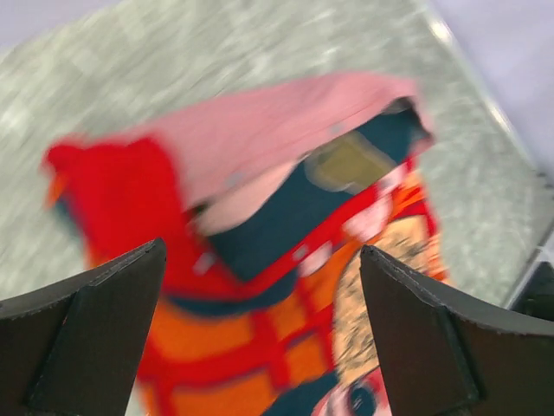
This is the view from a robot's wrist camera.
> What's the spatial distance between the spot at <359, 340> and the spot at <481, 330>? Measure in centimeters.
34.2
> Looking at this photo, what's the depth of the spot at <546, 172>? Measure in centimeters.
68.0
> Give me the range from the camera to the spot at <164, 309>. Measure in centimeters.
30.8
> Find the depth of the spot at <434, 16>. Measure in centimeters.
62.7
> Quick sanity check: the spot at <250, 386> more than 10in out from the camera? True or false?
True
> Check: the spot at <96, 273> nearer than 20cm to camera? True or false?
True
